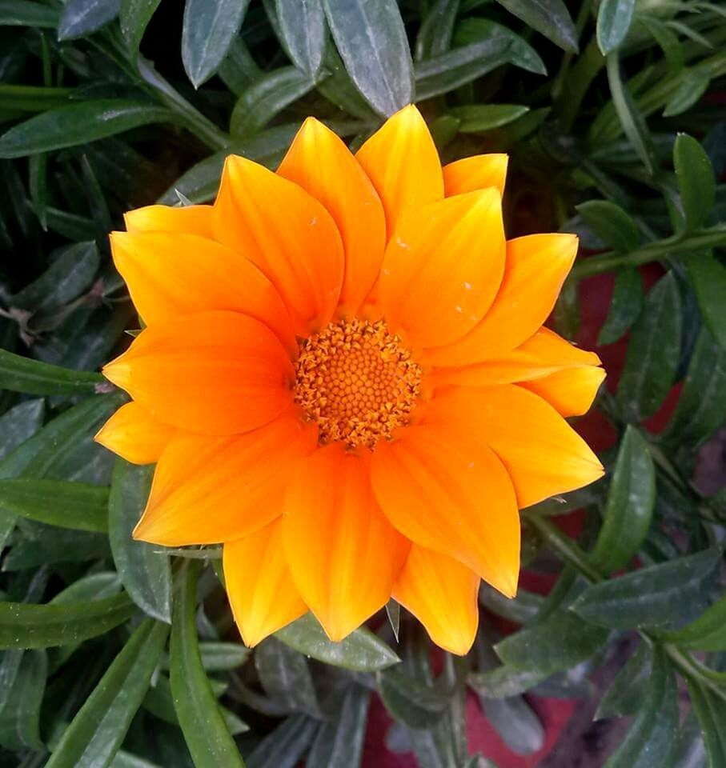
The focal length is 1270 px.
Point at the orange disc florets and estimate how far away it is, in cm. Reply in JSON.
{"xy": [357, 382], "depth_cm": 21.4}
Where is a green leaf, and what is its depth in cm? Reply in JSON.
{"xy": [132, 553], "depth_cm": 19.5}
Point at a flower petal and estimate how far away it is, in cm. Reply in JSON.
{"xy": [340, 540], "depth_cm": 18.5}
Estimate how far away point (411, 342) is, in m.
0.210
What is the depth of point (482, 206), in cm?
18.2
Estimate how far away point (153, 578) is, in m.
0.194
